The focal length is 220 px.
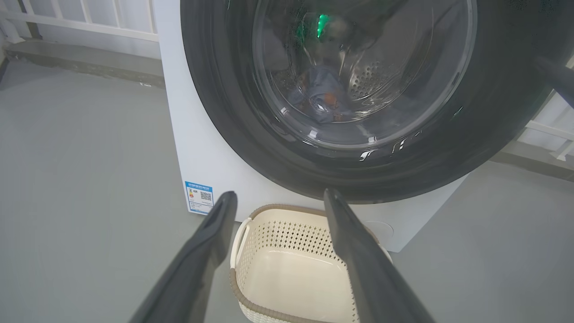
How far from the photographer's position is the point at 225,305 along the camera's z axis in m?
0.421

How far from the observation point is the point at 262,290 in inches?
18.27

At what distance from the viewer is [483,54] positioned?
10.35 inches

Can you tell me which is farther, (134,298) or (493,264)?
(493,264)

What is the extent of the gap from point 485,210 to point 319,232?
0.711m

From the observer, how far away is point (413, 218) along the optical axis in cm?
48.5

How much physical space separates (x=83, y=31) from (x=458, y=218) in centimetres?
187.2

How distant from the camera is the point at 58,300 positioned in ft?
1.224

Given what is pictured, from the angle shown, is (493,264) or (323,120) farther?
(493,264)

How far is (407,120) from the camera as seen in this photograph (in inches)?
14.16

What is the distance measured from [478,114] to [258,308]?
41.8 cm

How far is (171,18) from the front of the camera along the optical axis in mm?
315

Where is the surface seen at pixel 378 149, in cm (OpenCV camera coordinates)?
(15.7, -1.3, 37.0)

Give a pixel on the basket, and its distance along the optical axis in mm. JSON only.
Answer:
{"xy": [287, 269], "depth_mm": 509}

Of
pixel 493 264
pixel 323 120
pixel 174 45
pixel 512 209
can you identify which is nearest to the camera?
pixel 174 45

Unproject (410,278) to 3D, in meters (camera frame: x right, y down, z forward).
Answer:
(0.303, 0.294, 0.519)

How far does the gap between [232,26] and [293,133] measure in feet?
0.621

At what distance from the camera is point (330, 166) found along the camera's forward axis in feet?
1.261
